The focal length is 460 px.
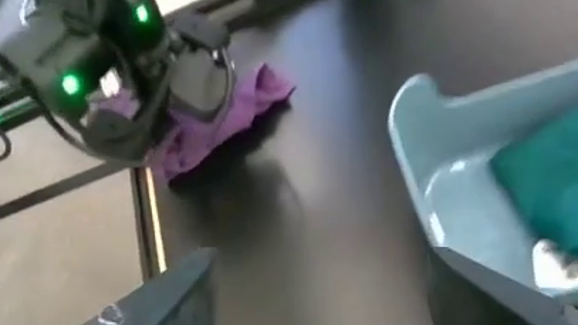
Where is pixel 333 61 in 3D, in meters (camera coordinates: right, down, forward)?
(0.053, -0.120, 0.568)

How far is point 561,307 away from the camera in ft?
0.24

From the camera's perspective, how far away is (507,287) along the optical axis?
8.2 centimetres

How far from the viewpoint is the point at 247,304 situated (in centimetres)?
42.6

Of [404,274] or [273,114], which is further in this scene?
[273,114]

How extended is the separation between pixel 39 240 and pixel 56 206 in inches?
5.51

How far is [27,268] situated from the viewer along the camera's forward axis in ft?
5.28

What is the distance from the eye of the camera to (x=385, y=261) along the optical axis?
41.3 cm

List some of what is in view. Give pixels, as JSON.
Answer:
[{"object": "purple towel", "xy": [237, 104]}]

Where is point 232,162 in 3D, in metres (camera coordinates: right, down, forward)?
(-0.064, 0.001, 0.524)

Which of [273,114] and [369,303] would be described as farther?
[273,114]

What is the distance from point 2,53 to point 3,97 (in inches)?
15.50

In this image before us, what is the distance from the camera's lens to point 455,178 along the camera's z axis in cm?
43.5

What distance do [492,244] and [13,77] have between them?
1.323ft

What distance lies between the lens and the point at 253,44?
0.62 m

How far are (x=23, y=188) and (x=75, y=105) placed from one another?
1726 millimetres

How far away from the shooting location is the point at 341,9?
0.62 metres

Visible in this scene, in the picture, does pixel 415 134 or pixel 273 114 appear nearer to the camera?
pixel 415 134
